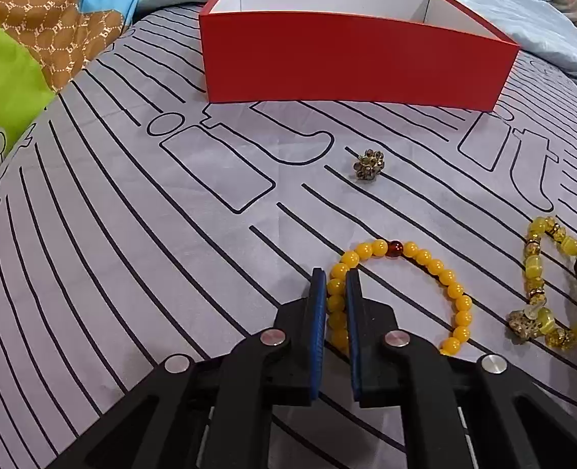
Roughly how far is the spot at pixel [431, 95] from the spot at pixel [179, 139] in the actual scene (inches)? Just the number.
7.0
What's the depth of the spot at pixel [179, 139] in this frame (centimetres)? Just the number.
17.7
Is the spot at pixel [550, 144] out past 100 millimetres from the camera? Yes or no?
yes
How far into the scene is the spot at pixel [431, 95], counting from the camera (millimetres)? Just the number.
194
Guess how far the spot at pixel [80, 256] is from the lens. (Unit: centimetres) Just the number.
13.4
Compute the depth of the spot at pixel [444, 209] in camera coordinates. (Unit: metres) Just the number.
0.151
